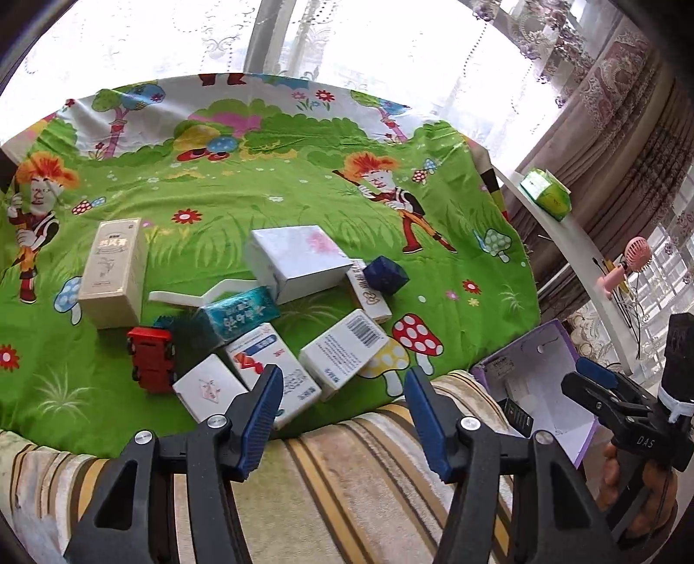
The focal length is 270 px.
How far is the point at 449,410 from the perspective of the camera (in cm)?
8.2

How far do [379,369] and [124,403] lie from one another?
23.6 cm

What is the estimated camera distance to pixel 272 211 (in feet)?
1.093

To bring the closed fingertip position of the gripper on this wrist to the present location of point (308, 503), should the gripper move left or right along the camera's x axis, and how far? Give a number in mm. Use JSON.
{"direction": "left", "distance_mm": 18}

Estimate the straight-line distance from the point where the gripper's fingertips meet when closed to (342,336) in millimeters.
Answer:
80

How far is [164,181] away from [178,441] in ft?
1.311

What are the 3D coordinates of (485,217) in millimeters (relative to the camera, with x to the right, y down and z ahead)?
(266, -154, 430)

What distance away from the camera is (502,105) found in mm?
515

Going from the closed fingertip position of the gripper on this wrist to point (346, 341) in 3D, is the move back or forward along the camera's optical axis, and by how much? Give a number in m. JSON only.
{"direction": "forward", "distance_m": 0.079}

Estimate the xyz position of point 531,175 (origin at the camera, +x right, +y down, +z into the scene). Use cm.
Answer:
(50.5, -33.4, 52.7)

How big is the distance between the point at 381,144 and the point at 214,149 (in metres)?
0.338

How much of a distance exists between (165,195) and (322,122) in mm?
350

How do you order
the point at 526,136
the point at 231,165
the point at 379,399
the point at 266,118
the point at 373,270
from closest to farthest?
the point at 379,399, the point at 373,270, the point at 231,165, the point at 266,118, the point at 526,136

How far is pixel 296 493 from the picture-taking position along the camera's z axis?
0.119 metres

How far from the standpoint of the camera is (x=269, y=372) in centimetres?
10.8

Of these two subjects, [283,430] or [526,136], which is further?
[526,136]

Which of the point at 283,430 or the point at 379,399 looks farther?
the point at 379,399

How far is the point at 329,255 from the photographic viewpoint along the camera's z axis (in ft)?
0.859

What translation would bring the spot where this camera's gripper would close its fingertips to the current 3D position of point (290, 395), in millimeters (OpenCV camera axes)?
(-35, 30, 42)

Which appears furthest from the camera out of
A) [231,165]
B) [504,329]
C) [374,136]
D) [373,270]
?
[374,136]

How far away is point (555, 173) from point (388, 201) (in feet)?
2.762

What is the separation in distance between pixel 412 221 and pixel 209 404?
0.392 metres

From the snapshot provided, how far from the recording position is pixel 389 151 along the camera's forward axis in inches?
19.51

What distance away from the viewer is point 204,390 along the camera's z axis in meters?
0.152

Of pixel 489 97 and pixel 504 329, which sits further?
pixel 489 97

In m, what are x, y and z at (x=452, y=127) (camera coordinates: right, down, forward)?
(0.244, -0.384, 0.468)

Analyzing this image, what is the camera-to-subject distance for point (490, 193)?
1.398 ft
